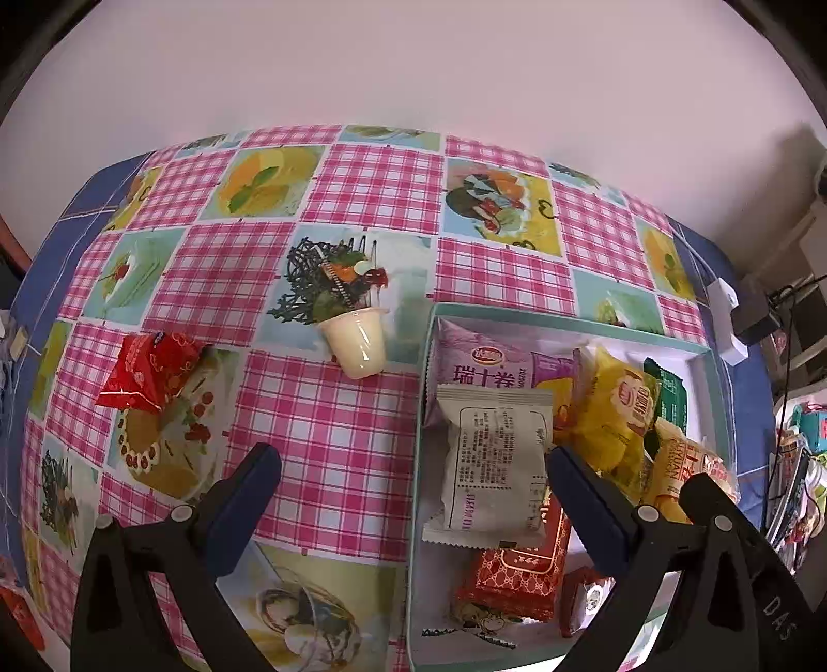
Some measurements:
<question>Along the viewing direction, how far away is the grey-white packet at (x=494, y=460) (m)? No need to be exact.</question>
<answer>Approximately 0.14 metres.</answer>
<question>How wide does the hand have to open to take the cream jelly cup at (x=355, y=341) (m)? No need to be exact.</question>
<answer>I'd say 0.03 metres.</answer>
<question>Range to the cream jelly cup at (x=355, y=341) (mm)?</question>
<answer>Its depth is about 179 millimetres.</answer>
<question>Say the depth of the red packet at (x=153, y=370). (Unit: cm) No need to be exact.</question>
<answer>It's 14 centimetres away.</answer>
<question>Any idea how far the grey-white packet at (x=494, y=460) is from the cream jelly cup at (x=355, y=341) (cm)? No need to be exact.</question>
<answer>10 centimetres</answer>
